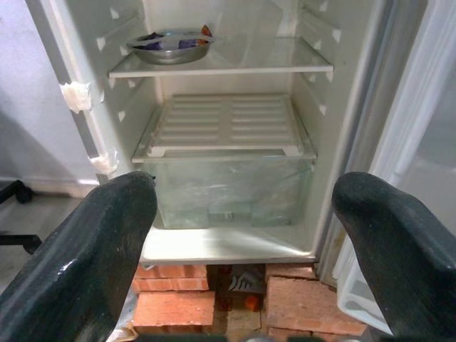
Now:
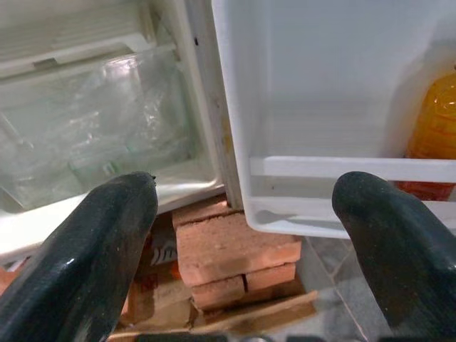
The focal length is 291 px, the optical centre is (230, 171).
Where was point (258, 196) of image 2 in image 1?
[354, 294]
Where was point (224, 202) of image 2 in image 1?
[310, 269]
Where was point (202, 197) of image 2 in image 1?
[295, 261]
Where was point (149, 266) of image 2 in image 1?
[227, 291]
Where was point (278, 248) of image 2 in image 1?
[348, 323]
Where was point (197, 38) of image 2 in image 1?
hidden
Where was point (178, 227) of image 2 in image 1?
[270, 277]
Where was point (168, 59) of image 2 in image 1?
[307, 163]
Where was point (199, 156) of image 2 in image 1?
[298, 226]
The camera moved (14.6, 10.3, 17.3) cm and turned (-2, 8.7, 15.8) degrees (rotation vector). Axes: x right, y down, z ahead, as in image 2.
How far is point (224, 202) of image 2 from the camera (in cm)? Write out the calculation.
Same point in image 1: (310, 269)
Lens distortion: small
Corrected for the turn = (310, 269) rotated by (2, -8.7, -15.8) degrees = (285, 236)
Shift in x = 285 - 224 = 61 px
Pixels from centre = 285 - 230 = 55 px
Depth = (focal length * move right - pixels from centre * move ahead) / shift = (291 * 14.6 - 55 * 17.3) / 61 = (4248.6 - 951.5) / 61 = 3297.1 / 61 = 54.1 cm
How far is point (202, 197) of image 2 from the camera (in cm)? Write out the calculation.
Same point in image 1: (295, 261)
Lens distortion: small
Corrected for the turn = (295, 261) rotated by (2, -8.7, -15.8) degrees = (270, 233)
Shift in x = 270 - 202 = 68 px
Pixels from centre = 270 - 230 = 40 px
Depth = (focal length * move right - pixels from centre * move ahead) / shift = (291 * 14.6 - 40 * 17.3) / 68 = (4248.6 - 692) / 68 = 3556.6 / 68 = 52.3 cm
